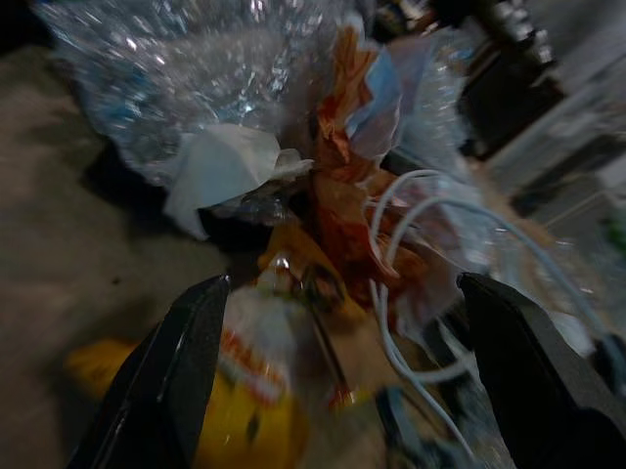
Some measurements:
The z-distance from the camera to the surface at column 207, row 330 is 9cm.
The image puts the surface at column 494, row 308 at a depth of 9cm.
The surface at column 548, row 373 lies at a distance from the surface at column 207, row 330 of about 7cm.
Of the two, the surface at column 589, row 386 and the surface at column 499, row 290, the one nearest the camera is the surface at column 589, row 386.
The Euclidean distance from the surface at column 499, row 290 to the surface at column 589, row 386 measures 3cm.
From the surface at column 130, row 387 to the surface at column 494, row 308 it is 8cm.
